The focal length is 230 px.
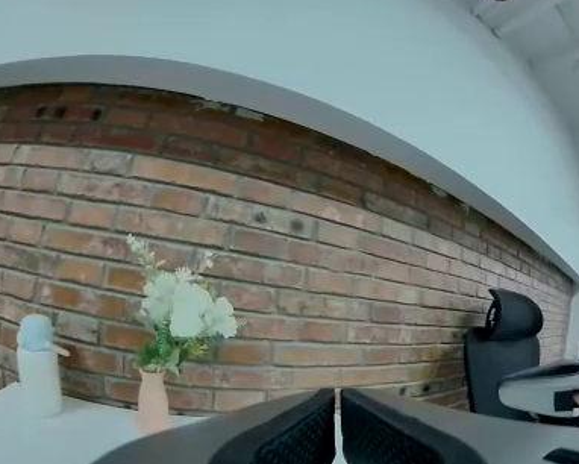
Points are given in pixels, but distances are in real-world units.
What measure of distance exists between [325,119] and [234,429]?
53.7 cm

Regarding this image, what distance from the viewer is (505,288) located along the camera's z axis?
70.4cm

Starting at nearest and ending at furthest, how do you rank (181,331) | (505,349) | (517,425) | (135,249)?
1. (517,425)
2. (181,331)
3. (135,249)
4. (505,349)

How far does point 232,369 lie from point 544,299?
1713 millimetres

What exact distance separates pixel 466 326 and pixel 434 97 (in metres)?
0.756

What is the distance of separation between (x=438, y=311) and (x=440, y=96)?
26.02 inches

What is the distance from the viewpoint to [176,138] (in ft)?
1.624

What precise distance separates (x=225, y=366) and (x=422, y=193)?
71.3cm

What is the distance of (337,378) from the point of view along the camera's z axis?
0.473 metres

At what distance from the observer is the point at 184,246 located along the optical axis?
460 mm

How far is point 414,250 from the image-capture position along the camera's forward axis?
59.8 centimetres

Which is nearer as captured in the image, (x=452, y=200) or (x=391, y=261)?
(x=391, y=261)

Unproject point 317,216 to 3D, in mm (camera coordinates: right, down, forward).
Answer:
(65, -38, 541)

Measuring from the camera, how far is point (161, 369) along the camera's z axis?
1.066 ft

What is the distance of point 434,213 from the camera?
643mm

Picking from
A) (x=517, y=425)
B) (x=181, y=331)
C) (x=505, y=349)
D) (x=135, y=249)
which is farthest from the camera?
(x=505, y=349)

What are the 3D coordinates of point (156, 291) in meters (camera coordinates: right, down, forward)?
(-0.207, 0.084, 0.331)

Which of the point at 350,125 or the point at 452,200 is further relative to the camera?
the point at 452,200

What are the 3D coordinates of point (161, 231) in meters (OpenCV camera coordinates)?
(-0.260, -0.008, 0.455)

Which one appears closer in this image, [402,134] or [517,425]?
[517,425]

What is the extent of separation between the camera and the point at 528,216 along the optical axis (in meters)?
0.624

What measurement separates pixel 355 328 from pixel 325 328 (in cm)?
8.3

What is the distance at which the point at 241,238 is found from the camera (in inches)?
19.30
